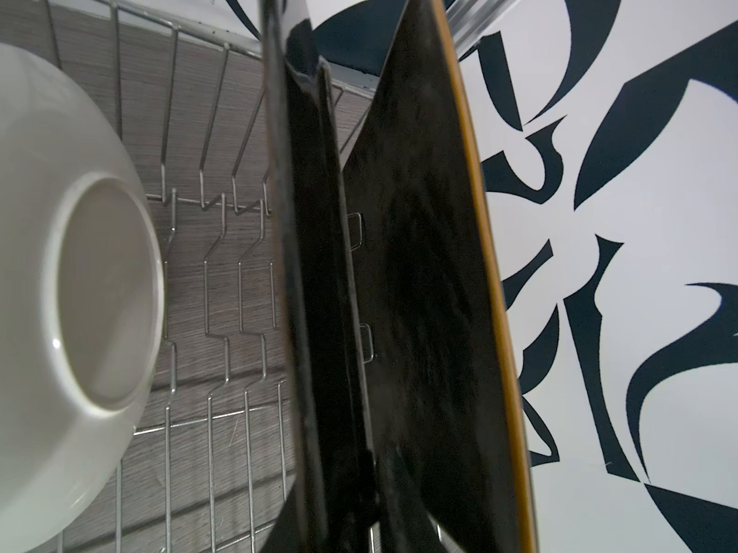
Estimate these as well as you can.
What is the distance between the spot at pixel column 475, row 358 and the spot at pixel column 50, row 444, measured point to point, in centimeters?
around 14.4cm

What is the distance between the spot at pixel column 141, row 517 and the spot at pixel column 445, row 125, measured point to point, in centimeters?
around 28.2cm

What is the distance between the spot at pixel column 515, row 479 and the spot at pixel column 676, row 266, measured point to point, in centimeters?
around 27.7cm

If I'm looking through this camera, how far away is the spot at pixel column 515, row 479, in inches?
around 3.4in

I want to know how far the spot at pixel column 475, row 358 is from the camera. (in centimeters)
around 10.1cm

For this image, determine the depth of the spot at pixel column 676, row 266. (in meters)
around 0.260m

